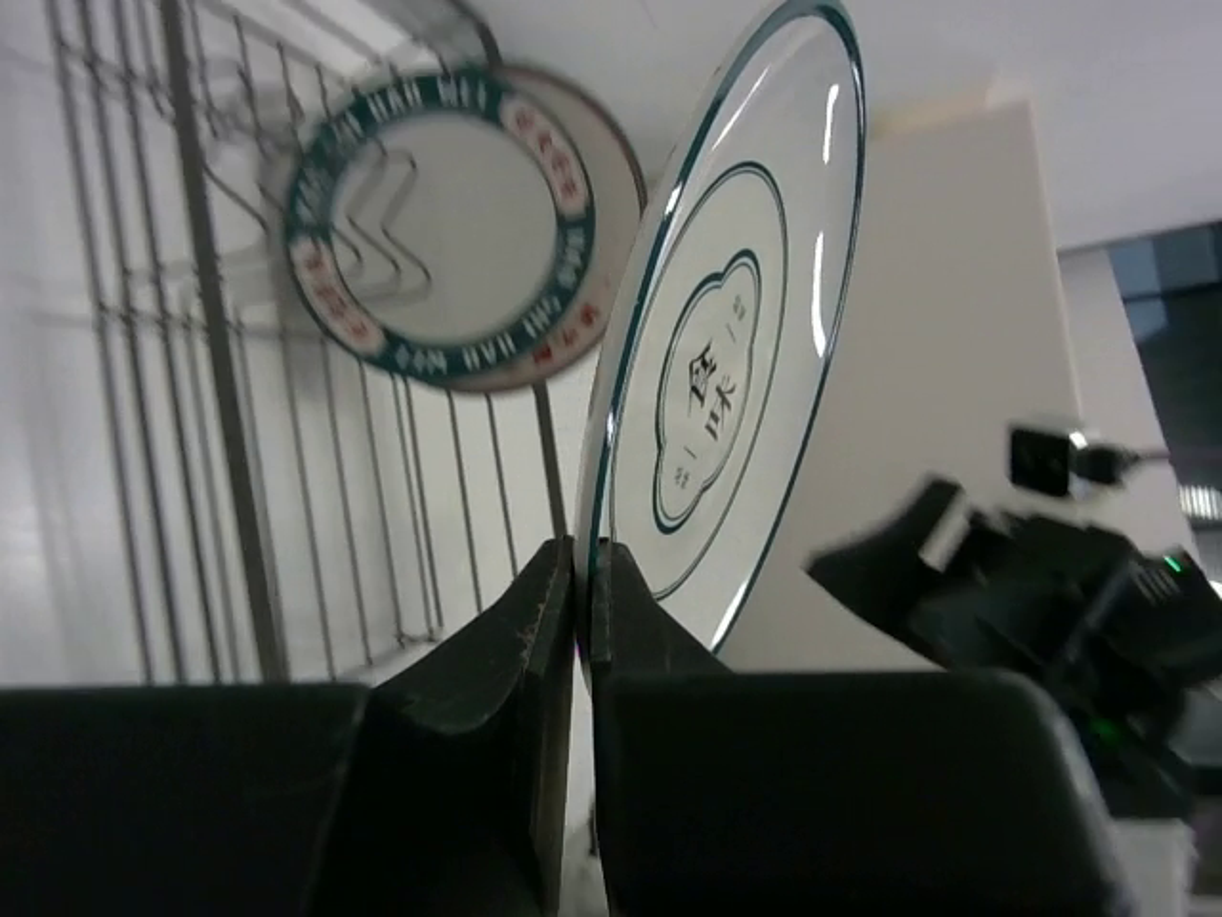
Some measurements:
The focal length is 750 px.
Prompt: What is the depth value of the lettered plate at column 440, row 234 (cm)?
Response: 44.3

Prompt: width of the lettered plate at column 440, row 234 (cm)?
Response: 17.8

